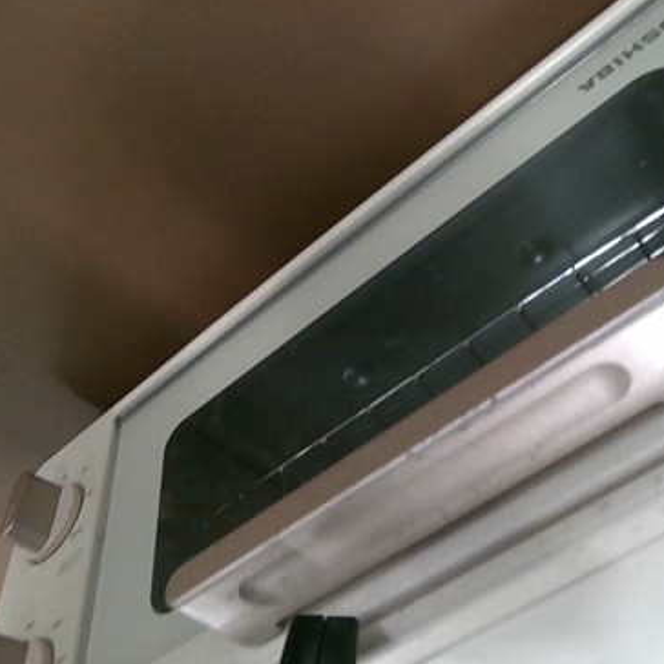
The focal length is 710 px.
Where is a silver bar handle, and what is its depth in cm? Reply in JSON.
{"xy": [491, 446], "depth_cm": 14.4}
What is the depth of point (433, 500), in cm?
15.2
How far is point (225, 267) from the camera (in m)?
0.32
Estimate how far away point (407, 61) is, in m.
0.27
